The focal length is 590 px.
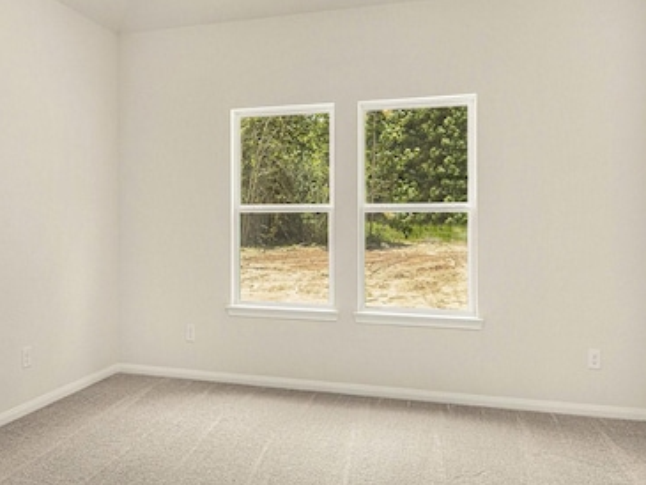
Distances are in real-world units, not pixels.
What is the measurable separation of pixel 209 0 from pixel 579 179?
9.29ft

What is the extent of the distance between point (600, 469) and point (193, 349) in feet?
9.18

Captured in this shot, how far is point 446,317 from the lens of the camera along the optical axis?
4.16 m

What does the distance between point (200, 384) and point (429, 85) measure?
272cm

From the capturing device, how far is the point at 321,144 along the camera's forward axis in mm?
4412

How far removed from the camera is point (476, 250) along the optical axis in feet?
13.5

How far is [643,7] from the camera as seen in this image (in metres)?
3.83

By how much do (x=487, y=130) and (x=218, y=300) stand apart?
90.1 inches

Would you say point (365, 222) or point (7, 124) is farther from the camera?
point (365, 222)

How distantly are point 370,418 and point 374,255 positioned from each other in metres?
1.15

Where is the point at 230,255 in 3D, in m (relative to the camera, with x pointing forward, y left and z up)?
(4.50, 0.72, -0.10)

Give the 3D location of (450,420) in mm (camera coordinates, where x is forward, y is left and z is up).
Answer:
(3792, -770, -1096)

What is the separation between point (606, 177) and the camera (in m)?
3.90

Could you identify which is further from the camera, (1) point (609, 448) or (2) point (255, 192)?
(2) point (255, 192)

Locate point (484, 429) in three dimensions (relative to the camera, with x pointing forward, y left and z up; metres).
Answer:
(3.66, -0.94, -1.10)

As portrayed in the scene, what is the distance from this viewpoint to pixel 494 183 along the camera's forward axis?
4.04m

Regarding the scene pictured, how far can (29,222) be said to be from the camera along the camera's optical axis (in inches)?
145

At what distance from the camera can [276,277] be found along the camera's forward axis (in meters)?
4.53

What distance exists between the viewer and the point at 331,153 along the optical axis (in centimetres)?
432

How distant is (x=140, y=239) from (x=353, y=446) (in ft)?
7.80

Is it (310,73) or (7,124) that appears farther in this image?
(310,73)
